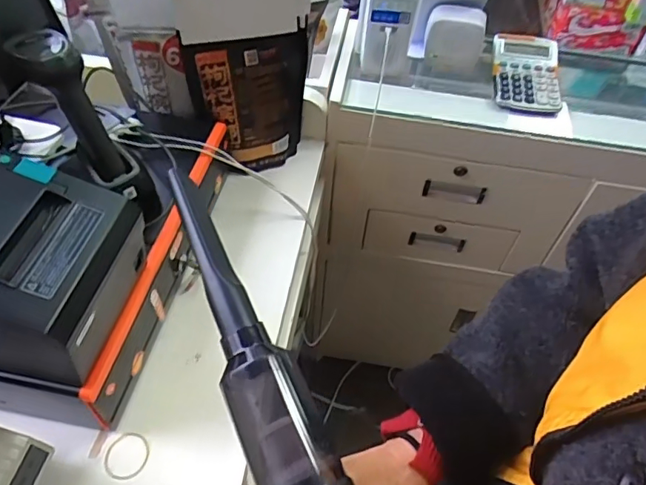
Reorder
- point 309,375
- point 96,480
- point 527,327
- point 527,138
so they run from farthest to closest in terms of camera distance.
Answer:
point 309,375 → point 527,138 → point 96,480 → point 527,327

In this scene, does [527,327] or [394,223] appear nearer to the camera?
[527,327]

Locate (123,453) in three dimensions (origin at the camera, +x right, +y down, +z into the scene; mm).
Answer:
(-204, 215, 523)

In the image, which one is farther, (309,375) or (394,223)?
(309,375)

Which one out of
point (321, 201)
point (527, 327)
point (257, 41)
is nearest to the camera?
point (527, 327)

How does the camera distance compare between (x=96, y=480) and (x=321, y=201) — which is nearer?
(x=96, y=480)

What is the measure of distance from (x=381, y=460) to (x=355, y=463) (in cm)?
2.1

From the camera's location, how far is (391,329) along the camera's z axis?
1.226m

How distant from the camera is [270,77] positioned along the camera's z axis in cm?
69.3

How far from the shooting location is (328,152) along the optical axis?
853 millimetres

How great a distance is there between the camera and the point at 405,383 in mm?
424

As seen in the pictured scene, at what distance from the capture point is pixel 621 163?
0.754 m

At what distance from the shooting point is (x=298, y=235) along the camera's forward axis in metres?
0.738

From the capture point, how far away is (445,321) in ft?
3.875

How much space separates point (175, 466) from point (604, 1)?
1.941 m

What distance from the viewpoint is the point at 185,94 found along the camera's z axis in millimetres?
691

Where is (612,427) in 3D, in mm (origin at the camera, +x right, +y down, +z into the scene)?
(129, 83, 226)

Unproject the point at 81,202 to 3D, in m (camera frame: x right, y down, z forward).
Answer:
(-0.213, -0.036, 0.452)

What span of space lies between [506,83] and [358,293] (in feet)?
1.788

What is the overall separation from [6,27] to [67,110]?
22.2 cm

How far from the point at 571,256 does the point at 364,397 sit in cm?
107.6

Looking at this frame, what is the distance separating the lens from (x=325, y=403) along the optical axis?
1391 millimetres

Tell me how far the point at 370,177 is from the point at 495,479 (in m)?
0.573
